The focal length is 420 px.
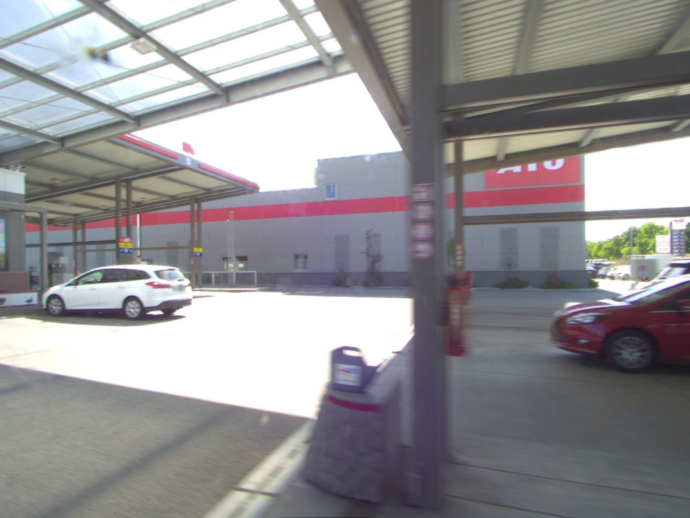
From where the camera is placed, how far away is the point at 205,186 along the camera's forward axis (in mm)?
25744

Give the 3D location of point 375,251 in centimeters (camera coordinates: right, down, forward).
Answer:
(214, -52, 3028)

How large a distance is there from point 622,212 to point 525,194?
20.3 meters

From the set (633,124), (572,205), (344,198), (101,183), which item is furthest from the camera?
(344,198)

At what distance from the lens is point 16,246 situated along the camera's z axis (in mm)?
13909

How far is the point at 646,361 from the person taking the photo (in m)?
6.27

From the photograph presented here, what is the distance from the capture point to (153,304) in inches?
449

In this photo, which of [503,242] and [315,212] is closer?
[503,242]

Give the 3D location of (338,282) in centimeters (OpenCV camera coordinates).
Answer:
(-46, 160, 3011)

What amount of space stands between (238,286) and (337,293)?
24.7 feet

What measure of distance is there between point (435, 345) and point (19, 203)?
12789 mm

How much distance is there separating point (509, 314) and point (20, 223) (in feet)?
55.7

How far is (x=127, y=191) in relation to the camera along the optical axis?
70.7 feet

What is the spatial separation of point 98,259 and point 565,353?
39860mm

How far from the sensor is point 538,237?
2732cm

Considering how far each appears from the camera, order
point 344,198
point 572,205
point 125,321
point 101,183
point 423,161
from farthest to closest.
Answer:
point 344,198, point 572,205, point 101,183, point 125,321, point 423,161

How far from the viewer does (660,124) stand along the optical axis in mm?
3096

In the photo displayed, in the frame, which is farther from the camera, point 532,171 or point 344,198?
point 344,198

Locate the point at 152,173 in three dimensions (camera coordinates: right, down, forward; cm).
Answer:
(-962, -409, 2080)

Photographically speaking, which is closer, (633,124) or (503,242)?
(633,124)

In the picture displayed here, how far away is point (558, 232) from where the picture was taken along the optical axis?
88.6 feet

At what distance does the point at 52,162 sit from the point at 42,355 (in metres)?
15.6

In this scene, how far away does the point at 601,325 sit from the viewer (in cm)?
648
